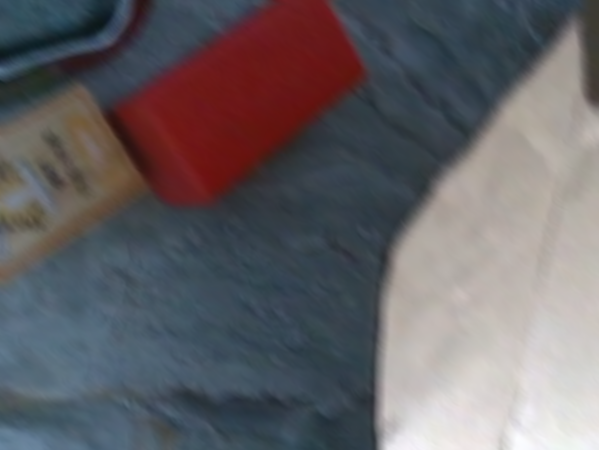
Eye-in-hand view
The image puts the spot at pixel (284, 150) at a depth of 211 millimetres.
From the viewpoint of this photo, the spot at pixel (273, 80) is 174 millimetres away.
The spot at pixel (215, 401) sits 198 millimetres from the camera.
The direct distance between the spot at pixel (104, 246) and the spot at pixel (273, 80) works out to 61 millimetres.
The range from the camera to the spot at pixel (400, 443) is 116 millimetres.
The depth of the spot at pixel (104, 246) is 182 millimetres.
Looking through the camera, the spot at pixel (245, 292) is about 204 millimetres away.
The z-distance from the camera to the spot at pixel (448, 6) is 247 millimetres.
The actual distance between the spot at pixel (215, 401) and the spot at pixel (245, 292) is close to 33 millimetres.
